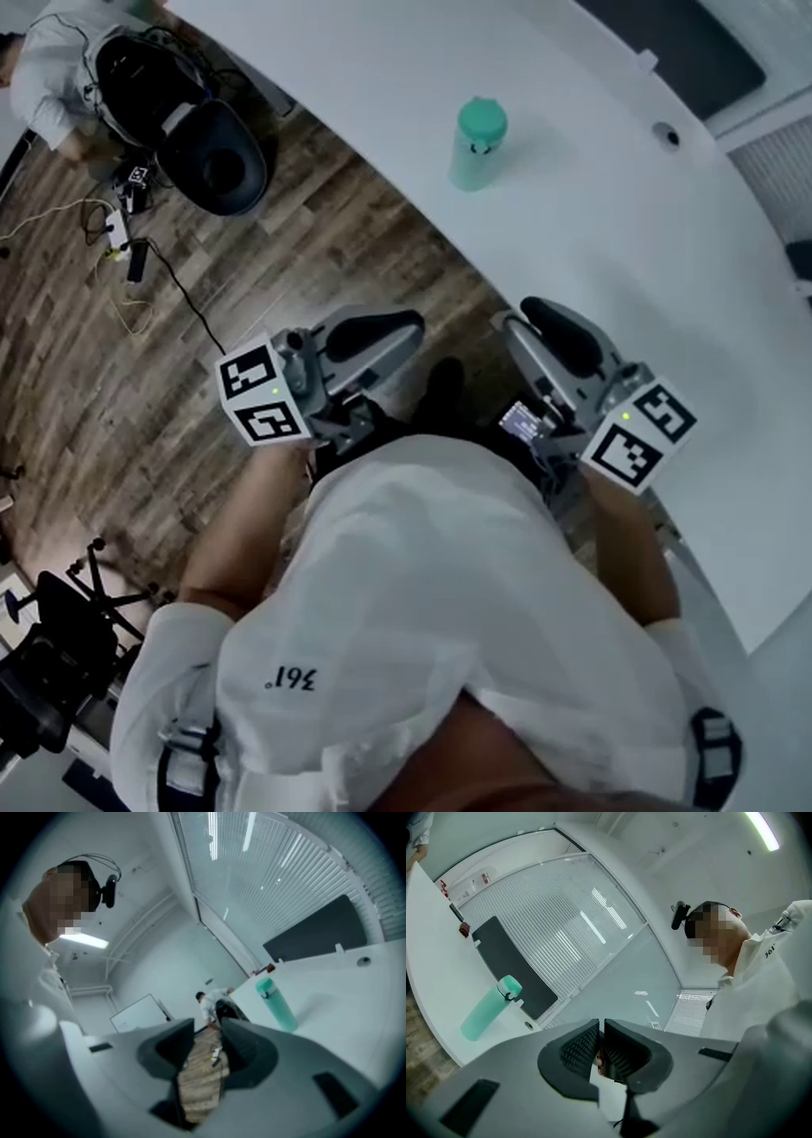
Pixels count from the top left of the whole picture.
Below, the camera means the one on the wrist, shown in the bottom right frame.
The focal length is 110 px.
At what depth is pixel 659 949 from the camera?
4.612ft

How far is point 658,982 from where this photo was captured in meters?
1.345

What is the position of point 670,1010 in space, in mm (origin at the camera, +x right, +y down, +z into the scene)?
(950, 553, 1486)

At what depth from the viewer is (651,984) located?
127.2 centimetres

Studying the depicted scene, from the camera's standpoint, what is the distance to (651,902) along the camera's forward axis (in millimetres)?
1395

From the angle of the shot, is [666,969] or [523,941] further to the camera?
[666,969]

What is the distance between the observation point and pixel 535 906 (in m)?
0.671

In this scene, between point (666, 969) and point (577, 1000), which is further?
point (666, 969)

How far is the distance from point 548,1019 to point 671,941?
192.0 cm

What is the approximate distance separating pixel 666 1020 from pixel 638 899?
5.817ft

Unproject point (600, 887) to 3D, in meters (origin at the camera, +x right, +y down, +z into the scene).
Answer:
(-0.080, -1.013, 1.002)

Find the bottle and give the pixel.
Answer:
(488, 1010)

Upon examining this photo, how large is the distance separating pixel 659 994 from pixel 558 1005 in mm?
1203

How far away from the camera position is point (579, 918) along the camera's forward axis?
0.870 meters

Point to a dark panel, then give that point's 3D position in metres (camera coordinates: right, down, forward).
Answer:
[509,962], at (-0.691, -0.075, 0.562)

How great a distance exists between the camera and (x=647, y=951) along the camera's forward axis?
126.9 centimetres

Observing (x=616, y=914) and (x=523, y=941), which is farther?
(x=616, y=914)

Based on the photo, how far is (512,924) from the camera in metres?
0.586

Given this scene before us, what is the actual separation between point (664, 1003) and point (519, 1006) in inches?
63.89
